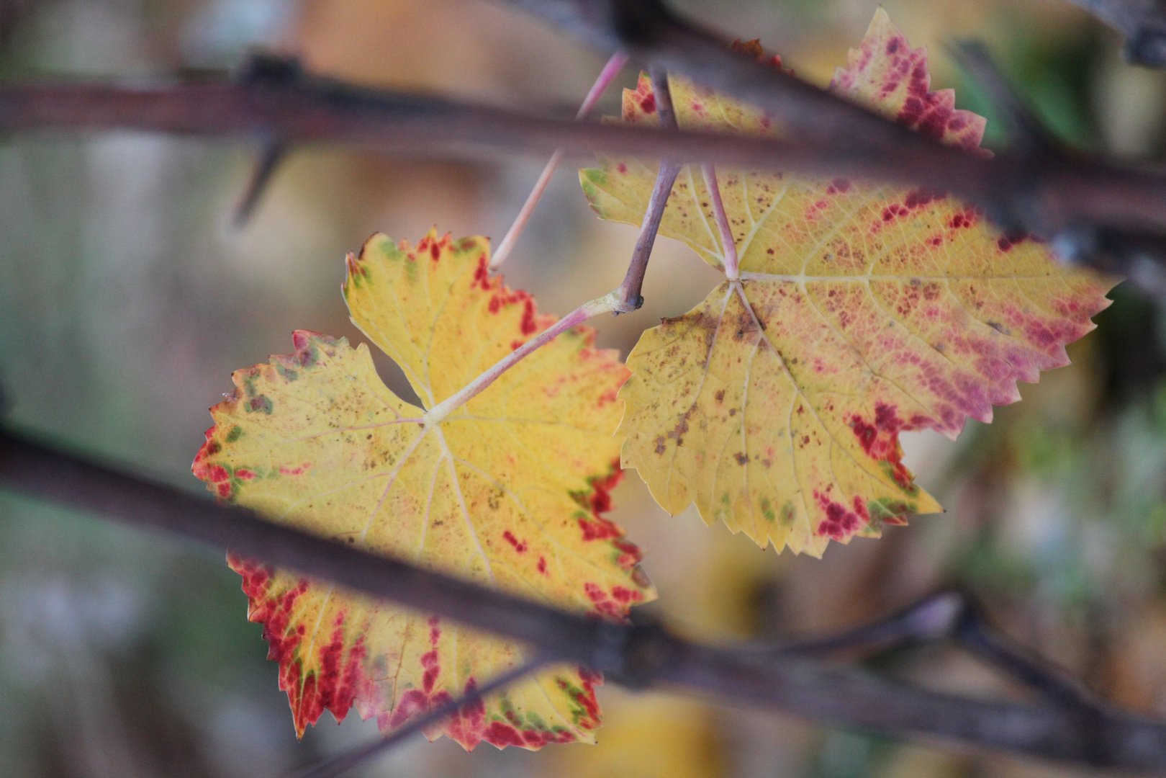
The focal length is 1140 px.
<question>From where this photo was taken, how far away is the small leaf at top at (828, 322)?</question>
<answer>0.227 m</answer>
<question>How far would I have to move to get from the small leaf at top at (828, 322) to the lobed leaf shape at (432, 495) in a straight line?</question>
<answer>0.089 m</answer>
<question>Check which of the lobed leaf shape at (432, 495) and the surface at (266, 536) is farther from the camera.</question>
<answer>the lobed leaf shape at (432, 495)</answer>
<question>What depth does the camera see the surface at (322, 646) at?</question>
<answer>0.237 m</answer>
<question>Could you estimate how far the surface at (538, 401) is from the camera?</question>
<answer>0.240 m</answer>
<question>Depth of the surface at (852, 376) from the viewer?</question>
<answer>0.226 m</answer>
